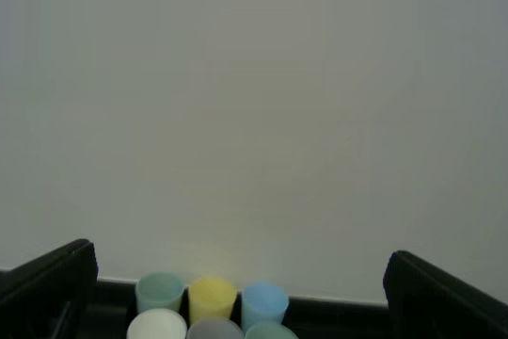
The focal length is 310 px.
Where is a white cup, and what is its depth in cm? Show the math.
Position in the image: (159, 324)
Opposite edges: (130, 323), (185, 323)
Span in the image = 185 − 130 = 55 px
True span ≈ 7.6 cm
Depth = focal length × true span ÷ span in the image = 310 × 7.6 ÷ 55 = 42.8 cm
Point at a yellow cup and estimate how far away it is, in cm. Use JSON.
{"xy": [214, 293], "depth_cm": 50.4}
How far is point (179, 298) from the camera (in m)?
0.471
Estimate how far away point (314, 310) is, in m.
0.542
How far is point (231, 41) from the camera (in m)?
0.424
